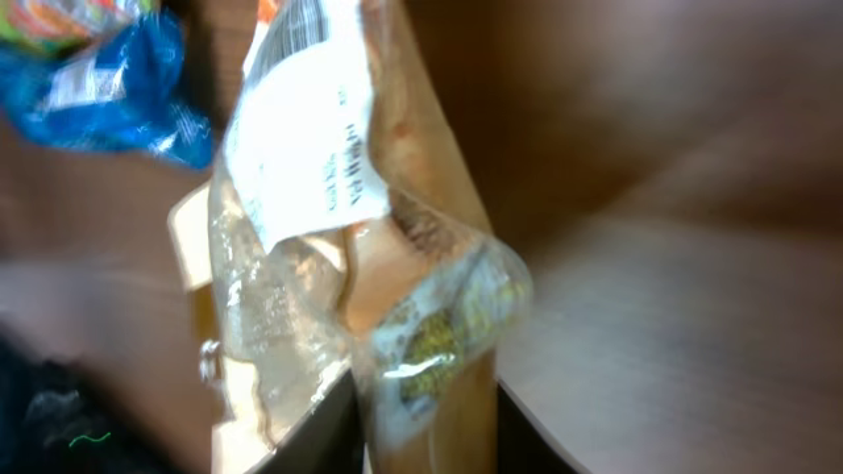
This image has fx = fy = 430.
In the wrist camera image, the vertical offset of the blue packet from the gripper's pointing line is 2 in up.
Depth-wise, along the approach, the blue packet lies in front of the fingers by 5 in.
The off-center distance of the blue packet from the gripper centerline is 6 in left.
